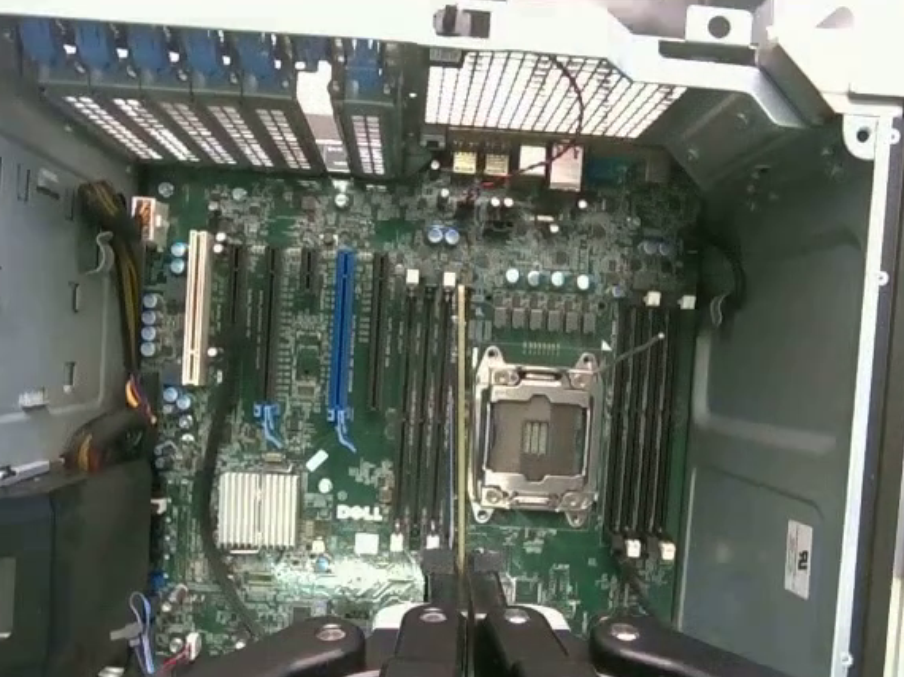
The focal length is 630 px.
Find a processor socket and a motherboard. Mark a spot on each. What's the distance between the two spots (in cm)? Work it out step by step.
Processor socket: at (533, 460), depth ≈ 36.5 cm
Motherboard: at (495, 379), depth ≈ 36.2 cm
Gap across the image ≈ 5.2 cm
Depth gap = 36.5 - 36.2 = 0.3 cm
Total distance = √(gap across the image² + depth gap²) = √(5.2² + 0.3²) = 5.2 cm
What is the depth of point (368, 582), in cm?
36.7
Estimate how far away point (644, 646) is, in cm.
9.8
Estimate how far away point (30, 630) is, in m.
0.24
